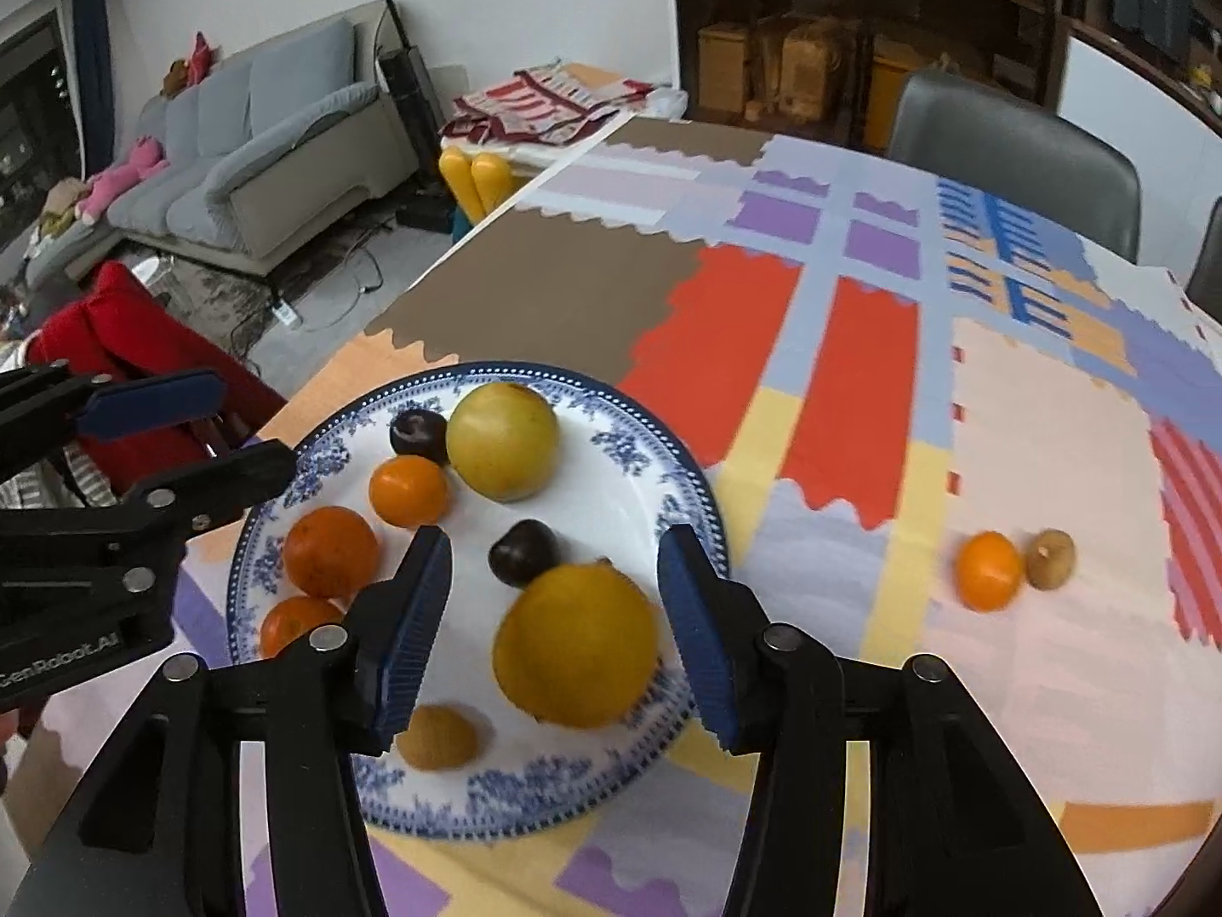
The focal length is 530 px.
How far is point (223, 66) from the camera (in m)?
2.099
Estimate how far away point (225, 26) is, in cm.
195.9
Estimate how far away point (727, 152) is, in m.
0.463
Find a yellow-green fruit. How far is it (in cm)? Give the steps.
Position in the image: (502, 441)
Endpoints: (503, 382), (503, 502)
Apparent size = 502 - 382 = 120 px
Real size ~ 5.0 cm
Distance from the camera = focal length * real size / apparent size = 530 * 5.0 / 120 = 22.1 cm
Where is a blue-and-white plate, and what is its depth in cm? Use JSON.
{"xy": [630, 441], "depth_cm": 23.4}
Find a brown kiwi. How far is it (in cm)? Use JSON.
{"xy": [437, 736], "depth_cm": 14.8}
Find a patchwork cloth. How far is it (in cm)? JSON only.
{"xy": [844, 338], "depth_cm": 27.6}
